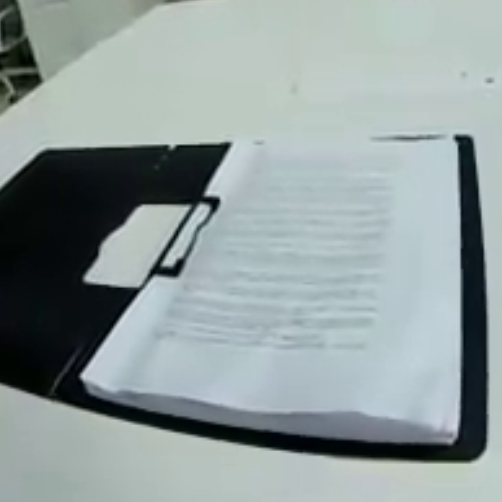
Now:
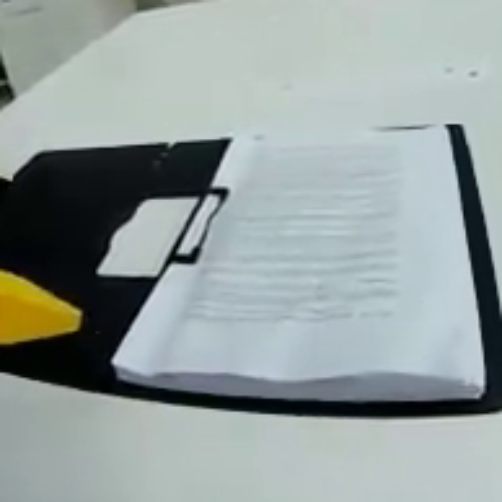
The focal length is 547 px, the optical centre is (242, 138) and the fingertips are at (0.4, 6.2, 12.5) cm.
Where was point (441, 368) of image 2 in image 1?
[412, 410]
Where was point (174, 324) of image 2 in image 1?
[147, 341]
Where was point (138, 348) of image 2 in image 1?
[108, 363]
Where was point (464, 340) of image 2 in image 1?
[441, 379]
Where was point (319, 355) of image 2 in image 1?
[287, 386]
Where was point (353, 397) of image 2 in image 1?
[319, 433]
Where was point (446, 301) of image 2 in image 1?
[427, 333]
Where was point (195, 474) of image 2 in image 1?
[155, 499]
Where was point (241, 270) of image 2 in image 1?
[221, 287]
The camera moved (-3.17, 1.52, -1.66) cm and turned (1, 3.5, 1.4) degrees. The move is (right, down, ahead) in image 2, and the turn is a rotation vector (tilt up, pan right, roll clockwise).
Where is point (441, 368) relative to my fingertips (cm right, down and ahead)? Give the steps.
In image 1: (412, 410)
Lens distortion: noticeable, but triangulation still works here
With the camera's turn undone = (412, 410) rotated by (-1, -3.5, -1.4) degrees = (384, 413)
Disparity in x = 384 − 441 = -57 px
Pixels from centre = 384 − 242 = 142 px
Depth = (focal length × move right − pixels from centre × move ahead) ÷ disparity = (547 × (-3.17) − 142 × (-1.66)) ÷ (-57) = (-1733.99 − (-235.72)) ÷ (-57) = -1498.27 ÷ (-57) = 26.3 cm
Right of the camera ≈ 10.8 cm
Down from the camera ≈ 12.4 cm
Offset = (right, down, depth) − fingertips = (10.8, 12.4, 26.3) − (0.4, 6.2, 12.5) = (10.4, 6.2, 13.8) cm
Would closing now pinch that exact spot? no
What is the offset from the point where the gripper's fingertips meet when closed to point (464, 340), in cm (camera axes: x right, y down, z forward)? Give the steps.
In image 1: (441, 379)
Lens distortion: noticeable, but triangulation still works here
With the camera's turn undone = (441, 379) rotated by (-1, -3.5, -1.4) degrees = (411, 381)
Disparity in x = 411 − 464 = -53 px
Pixels from centre = 411 − 242 = 169 px
Depth = (focal length × move right − pixels from centre × move ahead) ÷ disparity = (547 × (-3.17) − 169 × (-1.66)) ÷ (-53) = (-1733.99 − (-280.54)) ÷ (-53) = -1453.45 ÷ (-53) = 27.4 cm
Right of the camera ≈ 12.4 cm
Down from the camera ≈ 11.3 cm
Offset = (right, down, depth) − fingertips = (12.4, 11.3, 27.4) − (0.4, 6.2, 12.5) = (12.0, 5.1, 14.9) cm
Would closing now pinch that exact spot? no
